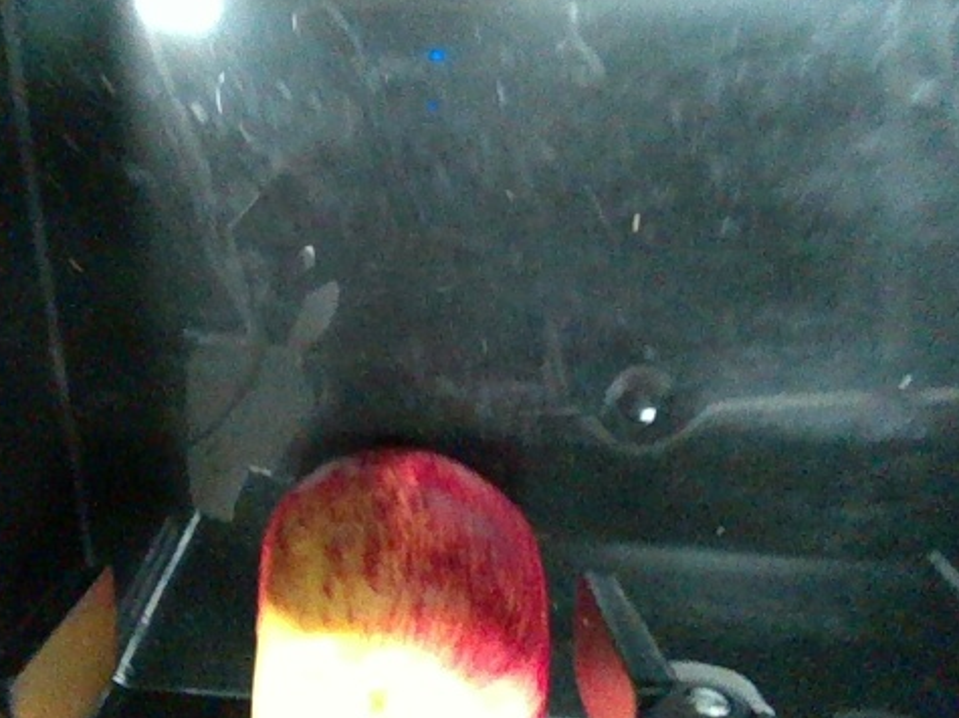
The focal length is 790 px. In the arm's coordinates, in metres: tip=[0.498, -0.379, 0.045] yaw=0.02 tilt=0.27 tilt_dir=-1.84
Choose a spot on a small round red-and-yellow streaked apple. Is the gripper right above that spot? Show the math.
Small round red-and-yellow streaked apple: pixel (402, 600)
Where the gripper would land: (345, 612)
Gap right in the picture ≈ 0.013 m
Gap up in the picture ≈ 0.014 m
Picture right, in the arm's axes = (cos(yaw), sin(yaw)) = (cos(0.02), sin(0.02)) = (1.000, 0.020)
Picture up, in the arm's axes = (-sin(yaw), cos(yaw)) = (-0.020, 1.000)
Move = gap right × picture right + gap up × picture up = 0.013 × (1.000, 0.020) + 0.014 × (-0.020, 1.000) = (0.013, 0.014) m
New position = tip + move = (0.498, -0.379) + (0.013, 0.014) = (0.511, -0.365) m
Distance to move = √(0.013² + 0.014²) = 0.019 m
Lined up (within 0.02 m)? 0.019 < 0.02, so yes
